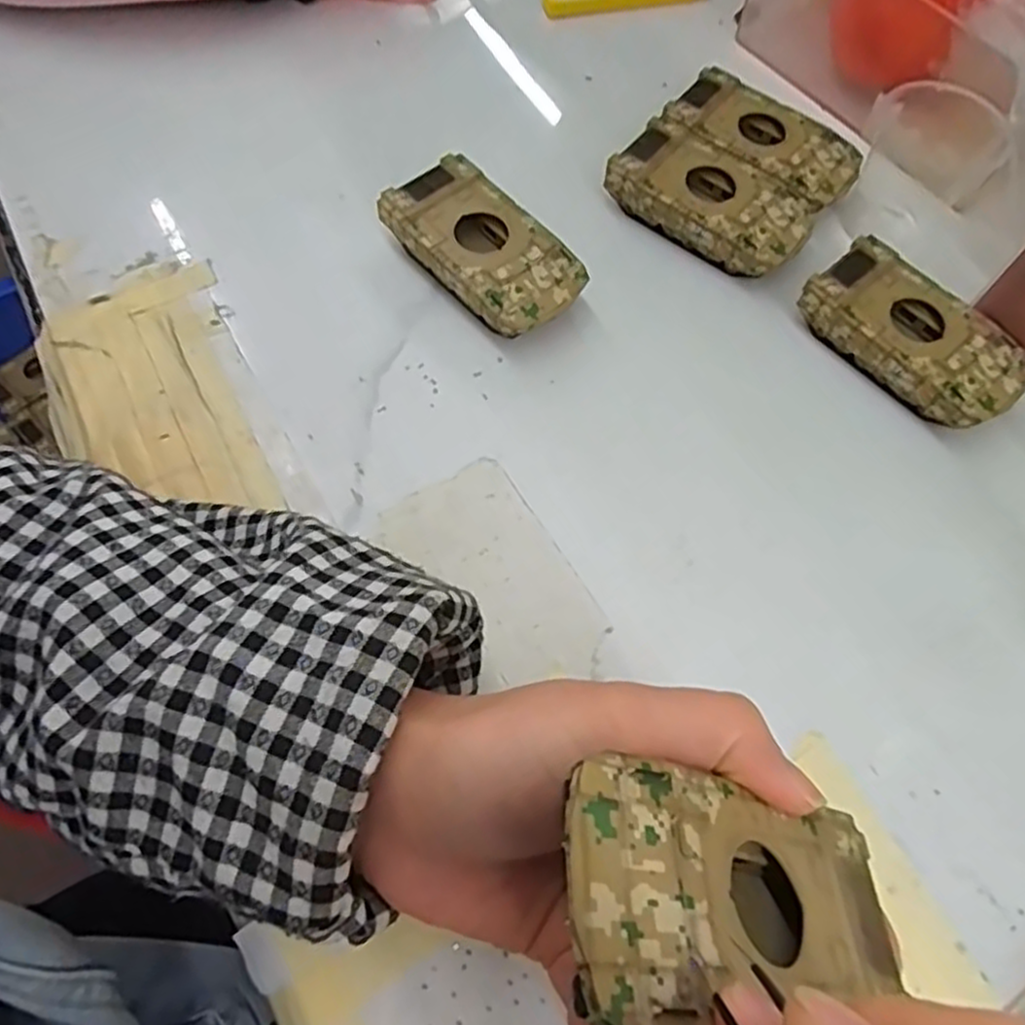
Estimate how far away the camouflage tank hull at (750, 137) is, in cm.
38.1
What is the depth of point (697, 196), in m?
0.351
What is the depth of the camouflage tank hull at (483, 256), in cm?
34.2
